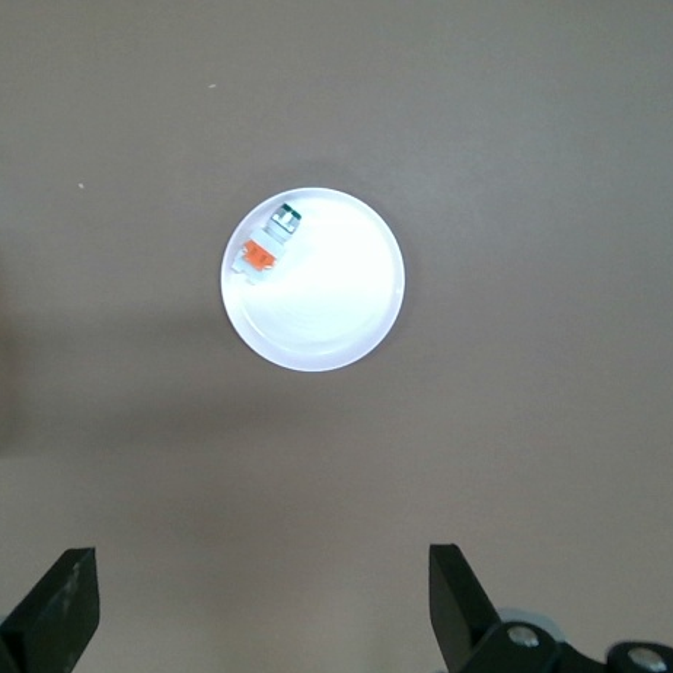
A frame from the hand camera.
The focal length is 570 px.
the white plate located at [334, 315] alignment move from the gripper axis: 2.0 inches to the right and 1.9 inches up
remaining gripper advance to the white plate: 16.9 inches
